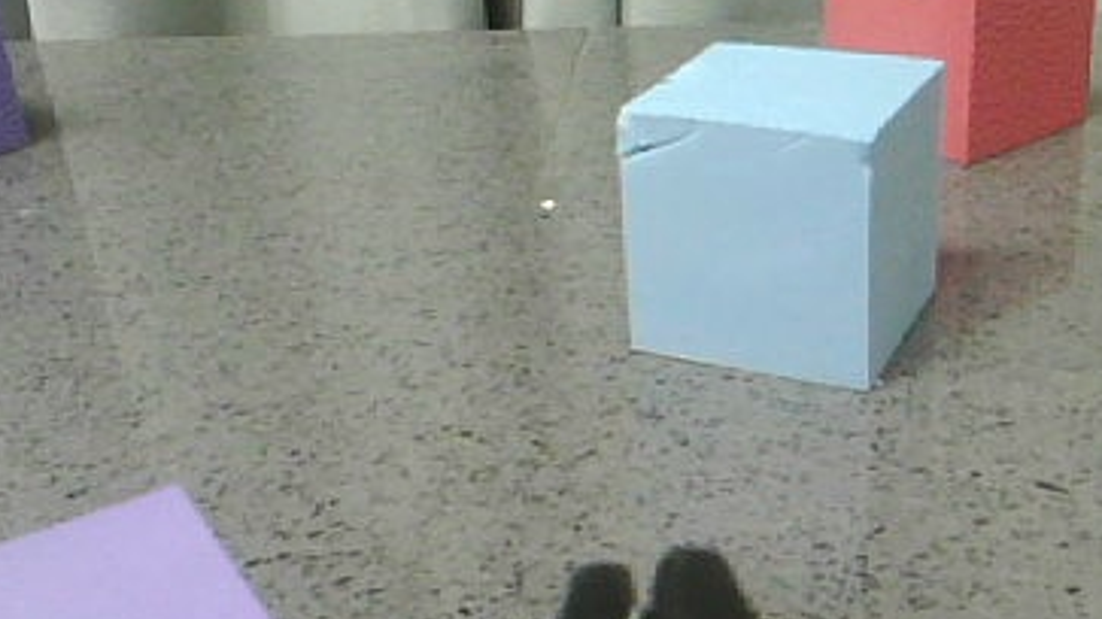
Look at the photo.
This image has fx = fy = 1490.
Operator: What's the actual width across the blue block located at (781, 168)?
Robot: around 7.8 centimetres
